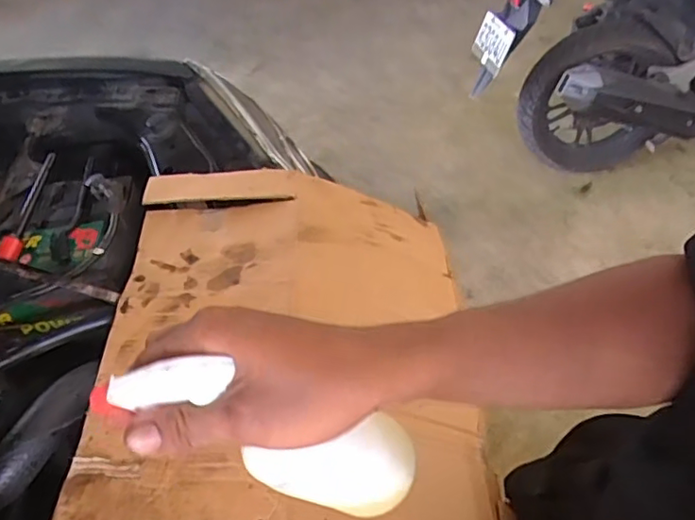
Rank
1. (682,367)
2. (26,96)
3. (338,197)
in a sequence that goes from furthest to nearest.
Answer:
1. (26,96)
2. (338,197)
3. (682,367)

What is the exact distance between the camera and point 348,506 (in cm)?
39.9

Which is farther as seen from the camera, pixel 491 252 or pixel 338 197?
pixel 491 252

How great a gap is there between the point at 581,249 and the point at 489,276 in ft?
1.134

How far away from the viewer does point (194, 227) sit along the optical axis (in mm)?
685

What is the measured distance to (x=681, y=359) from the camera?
0.371 meters

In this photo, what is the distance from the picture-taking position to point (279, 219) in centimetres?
69.5

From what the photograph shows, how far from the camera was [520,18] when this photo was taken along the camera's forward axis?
1.693 metres

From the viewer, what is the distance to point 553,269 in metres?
1.793

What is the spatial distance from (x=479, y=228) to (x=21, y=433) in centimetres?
157.5

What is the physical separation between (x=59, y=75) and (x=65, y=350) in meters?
0.408

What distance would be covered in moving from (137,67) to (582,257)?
57.89 inches

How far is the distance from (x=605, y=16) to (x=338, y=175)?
3.469ft

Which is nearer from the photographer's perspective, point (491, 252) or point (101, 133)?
point (101, 133)

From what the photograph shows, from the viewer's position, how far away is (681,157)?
80.80 inches

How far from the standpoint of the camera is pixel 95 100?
0.831 meters

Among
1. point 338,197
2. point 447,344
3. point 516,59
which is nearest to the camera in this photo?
point 447,344

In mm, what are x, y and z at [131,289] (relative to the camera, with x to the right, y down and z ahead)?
(-243, 32, 635)

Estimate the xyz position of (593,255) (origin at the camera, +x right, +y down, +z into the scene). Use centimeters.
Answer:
(75.6, -2.1, 184.4)

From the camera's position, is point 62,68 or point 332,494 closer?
point 332,494

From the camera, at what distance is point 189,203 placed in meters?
0.708

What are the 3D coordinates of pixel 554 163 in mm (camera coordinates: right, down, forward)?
(742, -354, 2118)

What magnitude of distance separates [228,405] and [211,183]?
47.1cm
